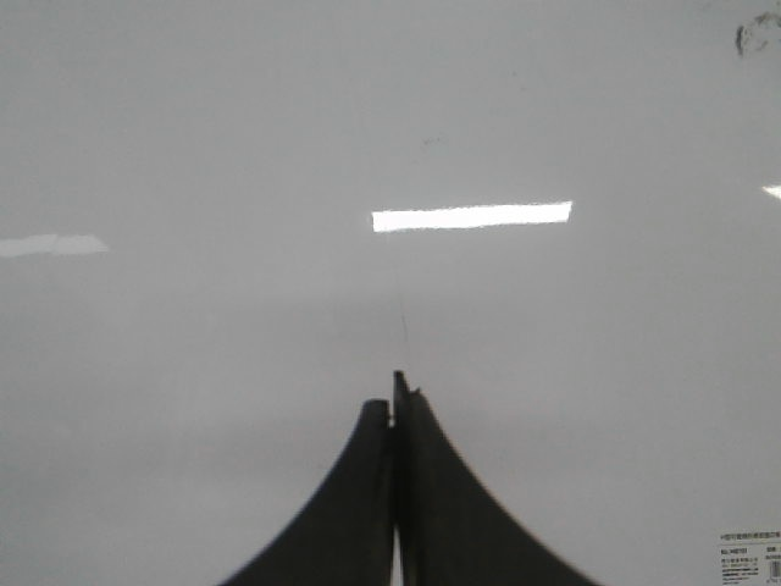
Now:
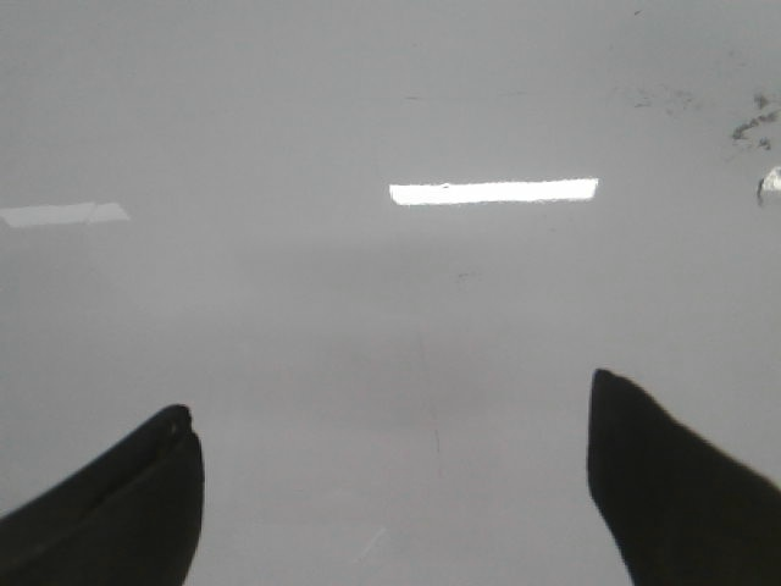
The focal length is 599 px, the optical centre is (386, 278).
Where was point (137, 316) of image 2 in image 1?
[72, 203]
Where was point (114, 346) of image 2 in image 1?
[46, 238]
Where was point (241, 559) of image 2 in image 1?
[186, 472]
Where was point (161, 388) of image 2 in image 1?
[98, 283]
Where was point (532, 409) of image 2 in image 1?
[507, 285]
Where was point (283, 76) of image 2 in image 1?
out of view
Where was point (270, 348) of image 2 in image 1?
[219, 232]
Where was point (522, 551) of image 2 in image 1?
[501, 443]
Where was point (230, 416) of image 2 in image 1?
[174, 310]
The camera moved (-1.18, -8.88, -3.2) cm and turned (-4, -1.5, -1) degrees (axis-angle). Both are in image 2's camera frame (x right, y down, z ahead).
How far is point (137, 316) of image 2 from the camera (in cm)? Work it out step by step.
In image 1: (72, 203)
Lens distortion: small
Without the rotation = (72, 203) rotated by (4, 1.5, 1) degrees = (90, 156)
Shift in y = 156 - 316 = -160 px
Pixels from centre = 156 - 278 = -122 px
Depth = (focal length · move down - pixels from centre · move ahead) / shift = (599 · (-8.88) - (-122) · (-3.2)) / (-160) = (-5319.12 - 390.4) / (-160) = -5709.52 / (-160) = 35.7 cm
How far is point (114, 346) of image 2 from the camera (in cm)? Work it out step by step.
In image 1: (46, 238)
Lens distortion: small
Without the rotation = (46, 238) rotated by (4, 1.5, 1) degrees = (65, 191)
Shift in y = 191 - 346 = -155 px
Pixels from centre = 191 - 278 = -87 px
Depth = (focal length · move down - pixels from centre · move ahead) / shift = (599 · (-8.88) - (-87) · (-3.2)) / (-155) = (-5319.12 - 278.4) / (-155) = -5597.52 / (-155) = 36.1 cm
